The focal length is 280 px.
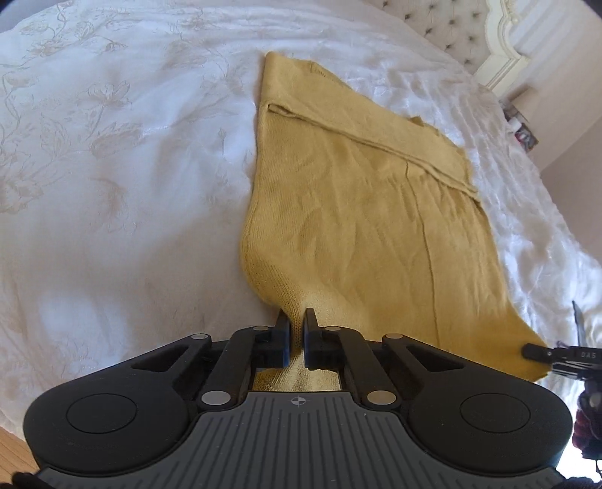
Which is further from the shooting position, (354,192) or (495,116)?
(495,116)

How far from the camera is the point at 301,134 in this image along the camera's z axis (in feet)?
0.99

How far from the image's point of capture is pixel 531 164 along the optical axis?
2.889ft

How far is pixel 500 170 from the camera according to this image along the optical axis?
0.60 m

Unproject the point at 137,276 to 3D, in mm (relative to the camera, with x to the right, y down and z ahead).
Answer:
(-104, 16, 160)

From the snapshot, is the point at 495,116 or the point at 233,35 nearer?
the point at 233,35

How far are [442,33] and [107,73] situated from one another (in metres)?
1.84

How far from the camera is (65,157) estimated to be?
0.16 meters

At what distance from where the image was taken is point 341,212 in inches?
10.55

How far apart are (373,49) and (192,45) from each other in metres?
0.59

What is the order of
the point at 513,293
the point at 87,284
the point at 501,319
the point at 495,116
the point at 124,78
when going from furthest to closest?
the point at 495,116 → the point at 513,293 → the point at 501,319 → the point at 124,78 → the point at 87,284

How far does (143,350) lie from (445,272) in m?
0.30

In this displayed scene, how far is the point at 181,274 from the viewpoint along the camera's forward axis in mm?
177

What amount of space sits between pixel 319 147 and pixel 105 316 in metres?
0.27

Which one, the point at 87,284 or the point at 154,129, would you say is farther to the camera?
the point at 154,129

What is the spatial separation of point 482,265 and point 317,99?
1.086 ft

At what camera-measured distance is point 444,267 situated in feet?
0.97

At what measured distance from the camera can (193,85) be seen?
26.6 centimetres

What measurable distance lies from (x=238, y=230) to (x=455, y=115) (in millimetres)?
794

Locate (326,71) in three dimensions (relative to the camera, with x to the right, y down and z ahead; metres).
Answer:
(0.047, -0.301, 0.399)

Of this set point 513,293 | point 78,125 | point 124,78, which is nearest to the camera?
point 78,125

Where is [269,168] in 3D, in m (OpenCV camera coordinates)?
(-0.027, -0.078, 0.258)

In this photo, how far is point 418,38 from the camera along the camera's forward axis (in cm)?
103.6
